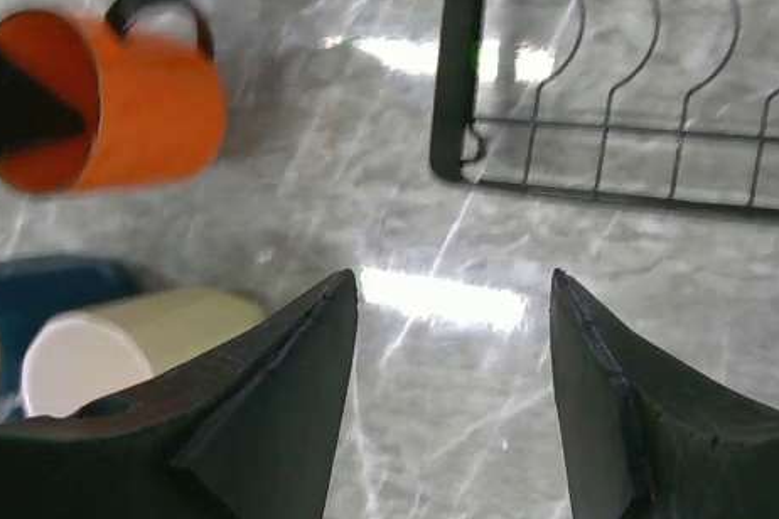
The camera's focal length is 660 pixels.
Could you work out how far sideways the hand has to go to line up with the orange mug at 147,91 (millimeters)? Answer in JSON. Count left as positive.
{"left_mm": 147}
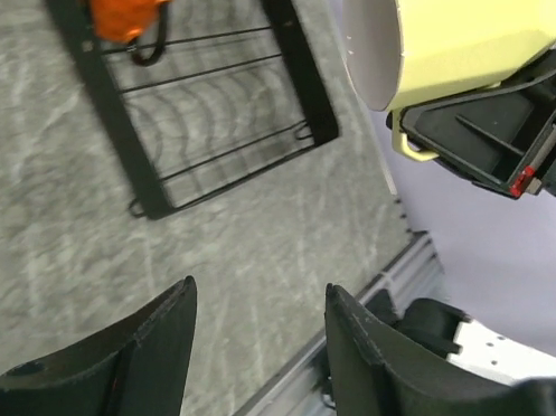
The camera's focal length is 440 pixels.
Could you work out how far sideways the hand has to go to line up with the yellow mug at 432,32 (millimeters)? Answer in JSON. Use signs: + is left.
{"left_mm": -83}
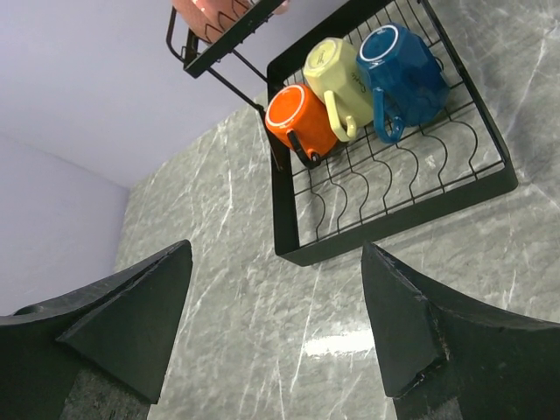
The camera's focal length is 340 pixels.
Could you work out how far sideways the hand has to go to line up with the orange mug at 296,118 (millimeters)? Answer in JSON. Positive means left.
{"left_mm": -15}
